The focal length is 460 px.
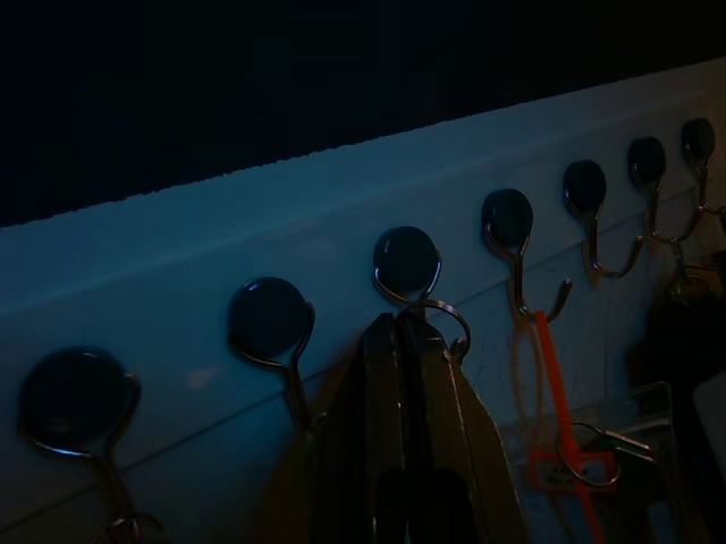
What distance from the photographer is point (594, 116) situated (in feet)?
0.568

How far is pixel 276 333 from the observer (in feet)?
0.359

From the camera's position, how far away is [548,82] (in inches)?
6.42

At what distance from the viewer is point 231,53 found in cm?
11.3

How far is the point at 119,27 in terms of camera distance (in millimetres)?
101

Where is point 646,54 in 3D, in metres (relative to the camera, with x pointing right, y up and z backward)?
(0.121, 0.094, -0.190)

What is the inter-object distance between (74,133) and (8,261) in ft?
0.099

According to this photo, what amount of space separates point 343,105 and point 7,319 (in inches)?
3.70

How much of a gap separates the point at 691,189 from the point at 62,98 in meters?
0.238

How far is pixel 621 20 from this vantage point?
0.183 metres

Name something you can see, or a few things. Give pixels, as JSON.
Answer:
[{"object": "key ring", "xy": [448, 322]}]

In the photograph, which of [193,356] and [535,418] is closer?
[193,356]

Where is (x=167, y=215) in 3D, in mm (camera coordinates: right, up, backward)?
(-45, 13, -104)

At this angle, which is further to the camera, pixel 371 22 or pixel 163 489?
pixel 371 22

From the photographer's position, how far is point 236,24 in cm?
11.4

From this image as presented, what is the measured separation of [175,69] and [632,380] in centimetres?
19.6

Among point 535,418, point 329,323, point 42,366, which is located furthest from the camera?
point 535,418

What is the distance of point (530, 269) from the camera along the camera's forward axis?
0.509ft
